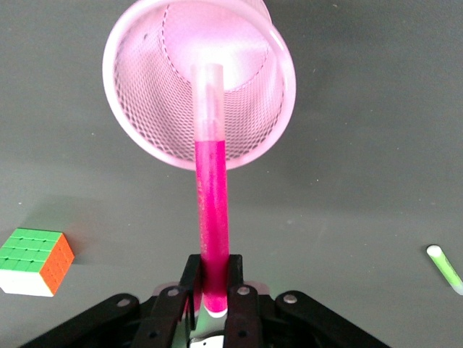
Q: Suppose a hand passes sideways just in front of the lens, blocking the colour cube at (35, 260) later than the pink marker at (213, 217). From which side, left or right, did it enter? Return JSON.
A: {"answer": "right"}
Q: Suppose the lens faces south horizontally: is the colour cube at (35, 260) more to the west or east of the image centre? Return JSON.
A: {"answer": "east"}
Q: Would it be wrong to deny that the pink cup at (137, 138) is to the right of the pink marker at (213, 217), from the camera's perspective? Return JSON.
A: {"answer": "no"}
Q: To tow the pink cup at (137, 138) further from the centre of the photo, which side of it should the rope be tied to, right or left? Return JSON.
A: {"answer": "left"}
